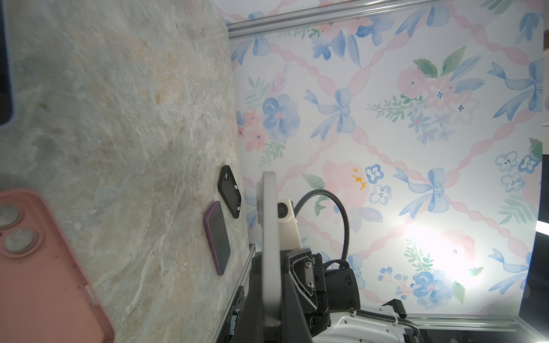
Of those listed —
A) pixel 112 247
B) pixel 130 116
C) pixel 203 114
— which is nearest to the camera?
pixel 112 247

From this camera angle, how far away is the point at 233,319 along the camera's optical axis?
0.45m

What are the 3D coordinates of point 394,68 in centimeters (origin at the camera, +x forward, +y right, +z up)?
(61.6, 40.2, 32.4)

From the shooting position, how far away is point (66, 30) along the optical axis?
0.16 meters

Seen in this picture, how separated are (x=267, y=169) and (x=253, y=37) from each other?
1.429ft

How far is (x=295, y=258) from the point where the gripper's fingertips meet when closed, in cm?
12.6

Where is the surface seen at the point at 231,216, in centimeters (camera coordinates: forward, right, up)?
(52.8, -10.4, -10.4)

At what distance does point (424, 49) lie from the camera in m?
0.60

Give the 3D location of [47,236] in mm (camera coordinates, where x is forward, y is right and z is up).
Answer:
(139, -162, -41)

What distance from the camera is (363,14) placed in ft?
1.98

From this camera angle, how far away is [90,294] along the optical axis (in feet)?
0.54

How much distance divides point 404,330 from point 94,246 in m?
0.55

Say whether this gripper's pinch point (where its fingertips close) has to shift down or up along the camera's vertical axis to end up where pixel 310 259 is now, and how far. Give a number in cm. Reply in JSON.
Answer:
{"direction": "down", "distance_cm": 4.9}

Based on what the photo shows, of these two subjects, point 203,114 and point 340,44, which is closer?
point 203,114

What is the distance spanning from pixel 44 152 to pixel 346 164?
0.69 m

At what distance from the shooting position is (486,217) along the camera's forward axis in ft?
2.04

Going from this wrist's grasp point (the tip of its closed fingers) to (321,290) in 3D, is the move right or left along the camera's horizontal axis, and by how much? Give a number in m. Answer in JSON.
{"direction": "right", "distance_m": 0.068}

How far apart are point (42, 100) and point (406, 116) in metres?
0.79

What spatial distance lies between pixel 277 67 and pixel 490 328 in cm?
109.8

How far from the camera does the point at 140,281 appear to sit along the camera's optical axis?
0.22m

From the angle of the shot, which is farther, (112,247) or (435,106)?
(435,106)

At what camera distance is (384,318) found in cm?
37.3

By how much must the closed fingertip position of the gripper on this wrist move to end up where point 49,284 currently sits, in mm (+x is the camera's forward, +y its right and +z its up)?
(44, -158, -22)

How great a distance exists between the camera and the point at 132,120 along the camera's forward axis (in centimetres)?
22.3

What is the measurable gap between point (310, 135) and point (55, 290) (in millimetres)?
657

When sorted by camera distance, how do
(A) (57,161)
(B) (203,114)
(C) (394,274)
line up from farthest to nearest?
1. (C) (394,274)
2. (B) (203,114)
3. (A) (57,161)

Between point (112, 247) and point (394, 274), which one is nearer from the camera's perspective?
point (112, 247)
